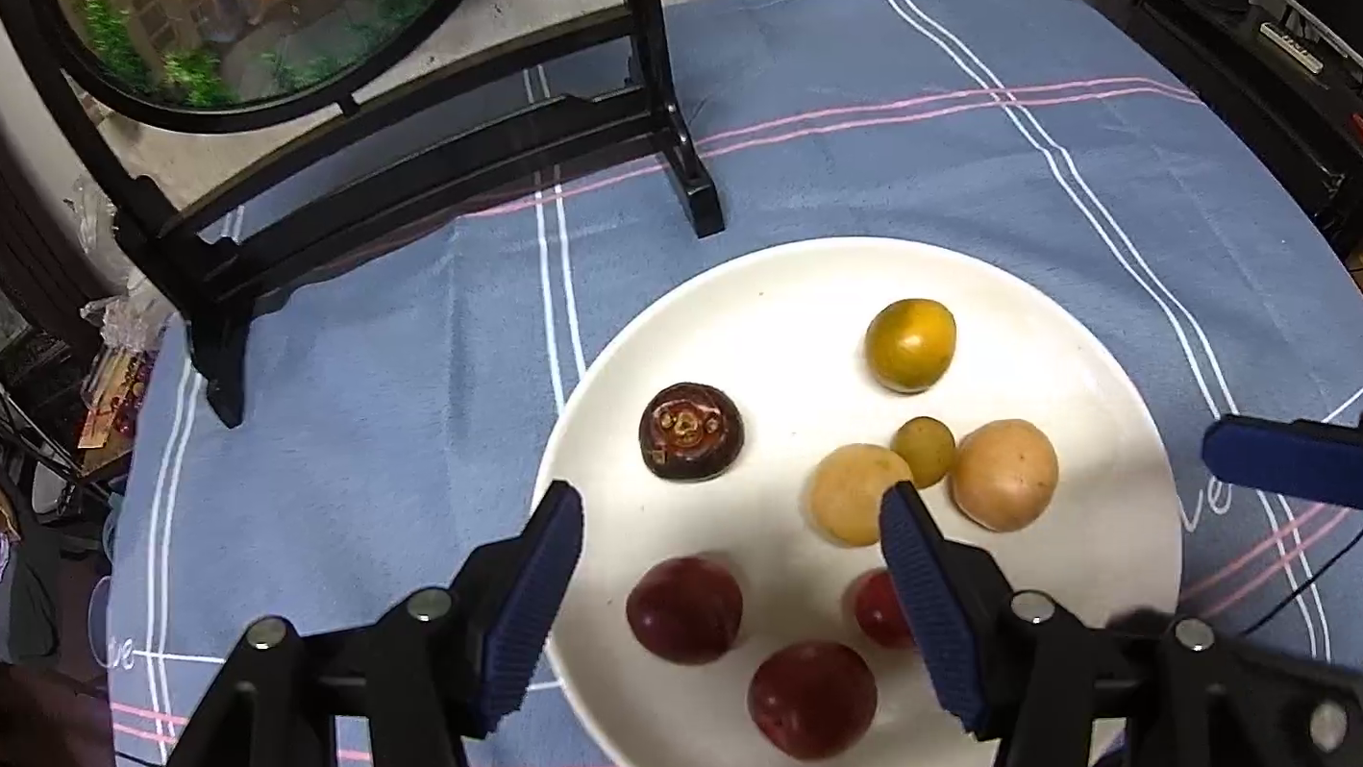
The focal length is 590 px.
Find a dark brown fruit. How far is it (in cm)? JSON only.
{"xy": [688, 428], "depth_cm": 22.7}
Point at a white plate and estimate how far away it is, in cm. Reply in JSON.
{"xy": [774, 324], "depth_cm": 26.3}
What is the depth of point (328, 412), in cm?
27.2
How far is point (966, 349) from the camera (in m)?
0.250
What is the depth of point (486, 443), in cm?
25.6
